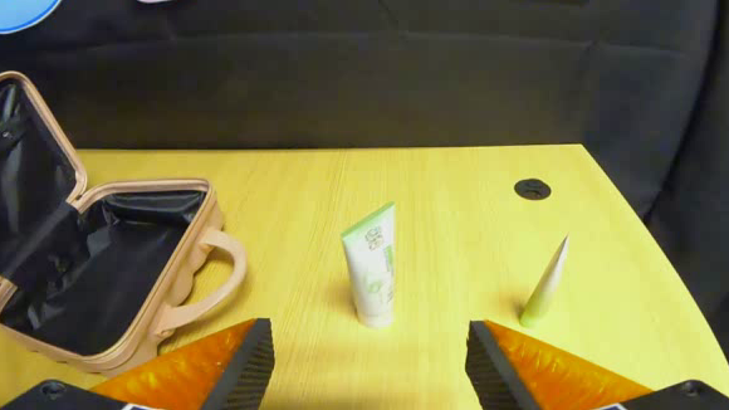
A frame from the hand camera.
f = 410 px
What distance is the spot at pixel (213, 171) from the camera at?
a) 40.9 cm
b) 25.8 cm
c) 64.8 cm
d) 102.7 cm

c) 64.8 cm

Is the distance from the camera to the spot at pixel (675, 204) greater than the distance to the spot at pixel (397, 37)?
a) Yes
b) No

a) Yes

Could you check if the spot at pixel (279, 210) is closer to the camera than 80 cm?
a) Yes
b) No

a) Yes

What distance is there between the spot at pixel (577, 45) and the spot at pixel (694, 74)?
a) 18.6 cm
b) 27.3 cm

b) 27.3 cm

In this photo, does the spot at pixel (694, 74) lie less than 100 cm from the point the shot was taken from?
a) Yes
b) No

a) Yes

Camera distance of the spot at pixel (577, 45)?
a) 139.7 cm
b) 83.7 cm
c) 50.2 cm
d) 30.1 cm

c) 50.2 cm

